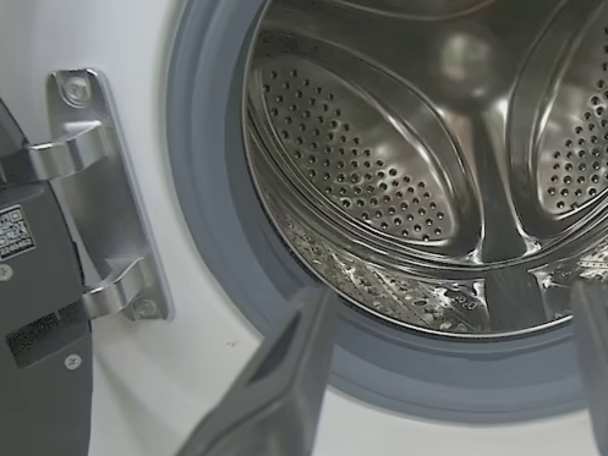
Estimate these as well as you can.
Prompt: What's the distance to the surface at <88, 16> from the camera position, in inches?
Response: ~12.5 in.

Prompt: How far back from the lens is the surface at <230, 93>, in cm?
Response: ~32.5 cm.

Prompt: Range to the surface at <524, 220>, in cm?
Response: ~70.3 cm.

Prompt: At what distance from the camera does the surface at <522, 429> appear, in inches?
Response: ~14.7 in.

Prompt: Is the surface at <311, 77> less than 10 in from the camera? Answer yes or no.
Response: No.

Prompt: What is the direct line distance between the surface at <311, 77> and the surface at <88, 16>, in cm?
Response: ~39.8 cm.

